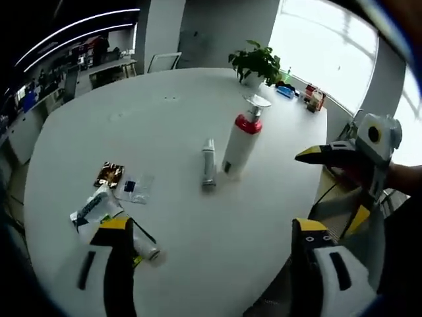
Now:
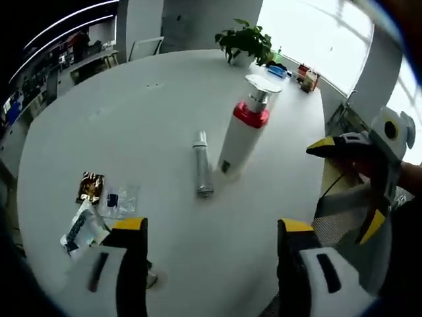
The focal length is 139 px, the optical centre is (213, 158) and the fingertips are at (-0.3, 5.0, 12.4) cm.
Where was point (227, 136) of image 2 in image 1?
[230, 141]
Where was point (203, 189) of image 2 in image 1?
[207, 182]
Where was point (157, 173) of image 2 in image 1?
[170, 169]
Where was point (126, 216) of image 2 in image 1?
[139, 200]
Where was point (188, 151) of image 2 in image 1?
[197, 154]
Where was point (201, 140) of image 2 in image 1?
[209, 145]
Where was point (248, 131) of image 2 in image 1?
[246, 137]
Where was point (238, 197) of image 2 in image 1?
[237, 193]
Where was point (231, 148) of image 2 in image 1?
[232, 151]
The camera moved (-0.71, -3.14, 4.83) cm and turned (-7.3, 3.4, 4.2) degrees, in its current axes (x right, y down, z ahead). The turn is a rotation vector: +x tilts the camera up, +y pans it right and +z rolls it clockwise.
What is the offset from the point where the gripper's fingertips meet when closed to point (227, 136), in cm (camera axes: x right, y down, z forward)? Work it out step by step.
Same point in image 1: (230, 141)
Lens distortion: small
Without the rotation = (230, 141) rotated by (7.3, -3.4, -4.2) degrees = (220, 122)
Disparity in y = 122 - 136 = -14 px
Pixels from centre = 122 - 158 = -36 px
Depth = (focal length × move down - pixels from centre × move ahead) / disparity = (139 × (-3.14) - (-36) × 4.83) / (-14) = (-436.46 - (-173.88)) / (-14) = -262.58 / (-14) = 18.8 cm
Right of the camera = (x - centre x) × depth / focal length = (227 - 213) × 18.8 / 139 = 1.9 cm
Down from the camera = (y - centre y) × depth / focal length = (136 - 158) × 18.8 / 139 = -3.0 cm
Offset = (right, down, depth) - fingertips = (1.9, -3.0, 18.8) - (-0.3, 5.0, 12.4) = (2.2, -8.0, 6.4) cm
Between the fingers? no
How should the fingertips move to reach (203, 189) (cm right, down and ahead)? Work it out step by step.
Same point in image 1: (207, 182)
Lens distortion: small
Without the rotation = (207, 182) rotated by (7.3, -3.4, -4.2) degrees = (200, 165)
Disparity in y = 165 - 189 = -24 px
Pixels from centre = 165 - 158 = 7 px
Depth = (focal length × move down - pixels from centre × move ahead) / disparity = (139 × (-3.14) - 7 × 4.83) / (-24) = (-436.46 - 33.81) / (-24) = -470.27 / (-24) = 19.6 cm
Right of the camera ≈ -1.5 cm
Down from the camera ≈ 4.5 cm
Offset = (right, down, depth) - fingertips = (-1.5, 4.5, 19.6) - (-0.3, 5.0, 12.4) = (-1.2, -0.5, 7.2) cm
Between the fingers? no
